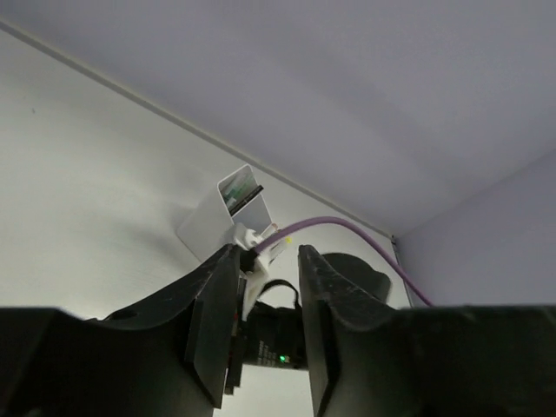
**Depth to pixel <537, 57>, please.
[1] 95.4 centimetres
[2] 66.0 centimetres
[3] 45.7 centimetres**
2

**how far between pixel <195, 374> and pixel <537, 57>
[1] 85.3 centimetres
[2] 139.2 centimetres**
1

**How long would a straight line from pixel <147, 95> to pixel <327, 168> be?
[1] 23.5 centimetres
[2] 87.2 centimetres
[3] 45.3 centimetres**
3

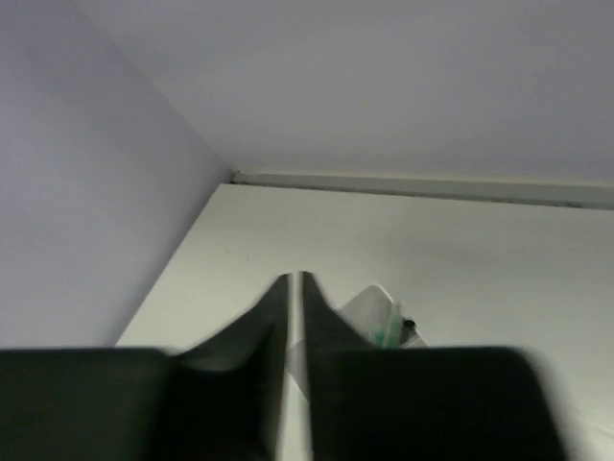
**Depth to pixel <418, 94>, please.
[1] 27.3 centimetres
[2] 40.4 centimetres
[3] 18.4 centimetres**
2

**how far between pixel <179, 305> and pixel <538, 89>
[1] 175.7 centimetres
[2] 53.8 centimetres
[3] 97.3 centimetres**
2

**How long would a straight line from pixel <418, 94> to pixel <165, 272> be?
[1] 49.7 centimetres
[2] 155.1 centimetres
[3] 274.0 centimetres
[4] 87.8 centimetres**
1

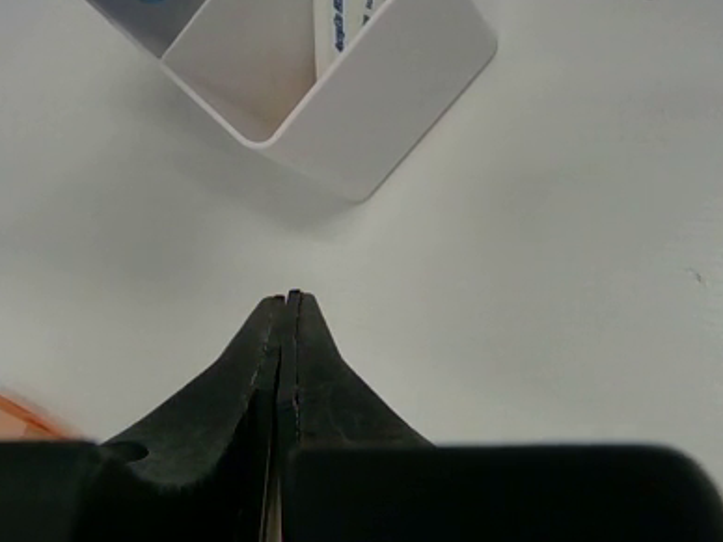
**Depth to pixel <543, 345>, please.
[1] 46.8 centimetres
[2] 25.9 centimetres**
2

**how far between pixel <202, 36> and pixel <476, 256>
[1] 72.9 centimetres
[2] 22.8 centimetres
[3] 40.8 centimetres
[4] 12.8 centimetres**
4

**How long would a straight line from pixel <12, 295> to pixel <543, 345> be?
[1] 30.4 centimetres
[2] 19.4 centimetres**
1

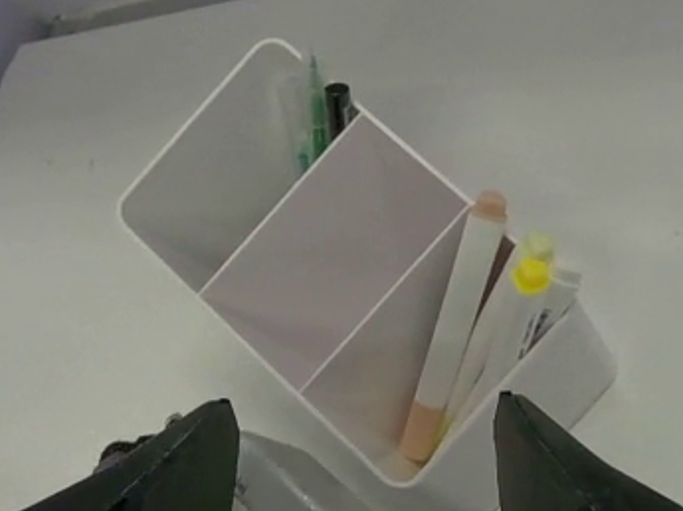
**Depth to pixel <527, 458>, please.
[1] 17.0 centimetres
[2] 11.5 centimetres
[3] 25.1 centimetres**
2

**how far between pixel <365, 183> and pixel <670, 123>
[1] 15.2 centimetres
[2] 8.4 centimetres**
1

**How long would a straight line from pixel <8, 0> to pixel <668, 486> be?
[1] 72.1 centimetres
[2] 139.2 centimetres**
1

